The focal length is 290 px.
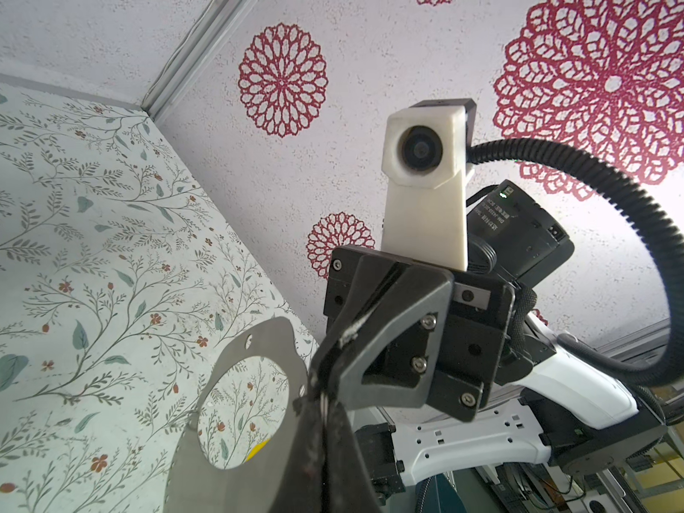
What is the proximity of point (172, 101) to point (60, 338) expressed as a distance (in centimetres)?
58.1

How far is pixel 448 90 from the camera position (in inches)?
22.86

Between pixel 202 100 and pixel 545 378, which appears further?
pixel 202 100

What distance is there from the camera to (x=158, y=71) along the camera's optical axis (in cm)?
61.8

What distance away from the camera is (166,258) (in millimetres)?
456

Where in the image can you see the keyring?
(222, 484)

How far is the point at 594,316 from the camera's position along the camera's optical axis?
0.65m

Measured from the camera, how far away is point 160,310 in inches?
15.74

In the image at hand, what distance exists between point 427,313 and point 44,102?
0.62 metres

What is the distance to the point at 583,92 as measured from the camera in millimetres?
548

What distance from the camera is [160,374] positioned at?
353 millimetres

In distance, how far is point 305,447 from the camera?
0.244 ft

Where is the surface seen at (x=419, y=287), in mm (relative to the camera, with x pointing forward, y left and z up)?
(140, -36, -14)

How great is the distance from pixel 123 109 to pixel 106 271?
38.2 cm

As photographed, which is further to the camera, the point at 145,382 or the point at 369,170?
the point at 369,170

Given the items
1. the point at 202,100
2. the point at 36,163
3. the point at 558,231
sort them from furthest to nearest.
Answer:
the point at 202,100, the point at 36,163, the point at 558,231

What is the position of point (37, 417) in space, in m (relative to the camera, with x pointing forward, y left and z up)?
(0.243, 0.277, -0.138)

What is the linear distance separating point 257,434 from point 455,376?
0.39 metres
